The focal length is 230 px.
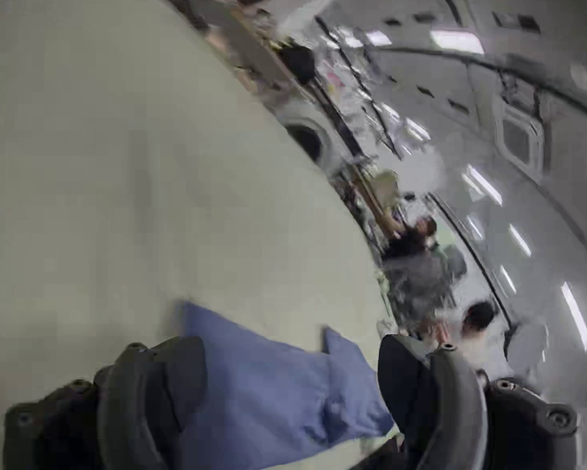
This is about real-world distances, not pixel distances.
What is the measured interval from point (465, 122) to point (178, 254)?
8.902 m

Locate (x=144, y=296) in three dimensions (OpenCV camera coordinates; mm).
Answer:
(-106, 44, 138)

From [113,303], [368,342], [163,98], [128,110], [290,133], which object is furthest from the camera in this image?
[290,133]

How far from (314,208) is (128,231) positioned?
0.573 meters

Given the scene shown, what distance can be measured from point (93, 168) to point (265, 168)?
37.0 cm

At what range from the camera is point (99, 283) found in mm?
111

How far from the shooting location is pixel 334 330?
1.285 feet

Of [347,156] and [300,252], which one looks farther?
[347,156]

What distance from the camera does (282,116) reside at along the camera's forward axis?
1245mm

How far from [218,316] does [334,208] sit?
2.848ft

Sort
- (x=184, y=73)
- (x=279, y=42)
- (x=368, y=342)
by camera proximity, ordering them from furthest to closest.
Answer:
(x=279, y=42)
(x=368, y=342)
(x=184, y=73)

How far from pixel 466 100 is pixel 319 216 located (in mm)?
8026

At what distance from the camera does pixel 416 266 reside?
4.689 ft

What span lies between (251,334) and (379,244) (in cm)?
158.0

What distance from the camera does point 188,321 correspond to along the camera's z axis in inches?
6.36

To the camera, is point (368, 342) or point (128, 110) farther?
point (368, 342)

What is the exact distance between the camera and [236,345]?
0.191m

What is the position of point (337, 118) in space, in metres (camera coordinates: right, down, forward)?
(0.268, -0.712, 1.267)

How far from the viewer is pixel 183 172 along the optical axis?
0.770ft

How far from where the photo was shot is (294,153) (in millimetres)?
861

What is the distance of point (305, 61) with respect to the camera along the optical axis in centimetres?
98.7

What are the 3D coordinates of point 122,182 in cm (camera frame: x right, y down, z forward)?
(-14.4, -4.4, 15.6)

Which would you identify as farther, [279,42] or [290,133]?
[290,133]
